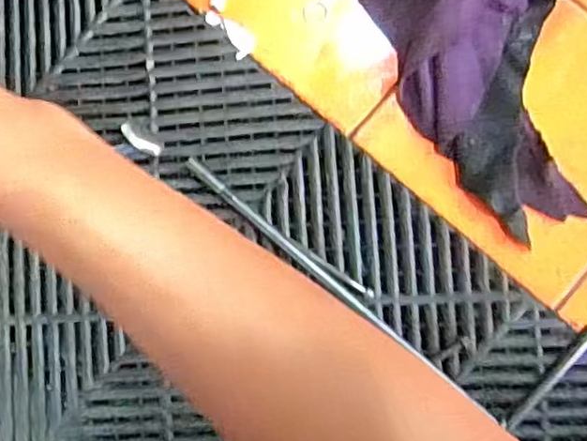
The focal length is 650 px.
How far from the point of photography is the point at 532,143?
52.2 centimetres

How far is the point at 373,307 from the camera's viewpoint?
1.716 ft

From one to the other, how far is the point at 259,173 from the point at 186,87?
0.093 meters

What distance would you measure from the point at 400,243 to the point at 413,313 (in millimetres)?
54

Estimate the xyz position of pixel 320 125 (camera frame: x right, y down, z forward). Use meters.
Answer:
(0.020, -0.077, 0.517)

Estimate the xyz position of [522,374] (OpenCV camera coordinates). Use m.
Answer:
(0.166, 0.111, 0.527)

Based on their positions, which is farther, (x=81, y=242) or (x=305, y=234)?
(x=305, y=234)

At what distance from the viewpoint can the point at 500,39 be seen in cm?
51.8

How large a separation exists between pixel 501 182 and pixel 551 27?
13.0 cm

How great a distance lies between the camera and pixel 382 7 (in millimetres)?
509

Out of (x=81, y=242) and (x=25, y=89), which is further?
(x=25, y=89)

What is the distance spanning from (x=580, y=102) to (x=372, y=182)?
0.175 metres

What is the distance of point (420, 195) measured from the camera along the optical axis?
0.535m

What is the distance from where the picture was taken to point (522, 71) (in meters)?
0.525

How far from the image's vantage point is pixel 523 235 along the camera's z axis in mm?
527

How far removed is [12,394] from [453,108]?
41.7 cm

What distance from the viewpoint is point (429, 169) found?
20.86 inches

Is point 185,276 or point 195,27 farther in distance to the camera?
point 195,27

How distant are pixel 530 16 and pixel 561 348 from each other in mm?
253

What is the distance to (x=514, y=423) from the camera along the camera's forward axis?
0.525 m

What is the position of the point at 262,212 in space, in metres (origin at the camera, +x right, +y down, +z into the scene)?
(-0.026, -0.008, 0.521)
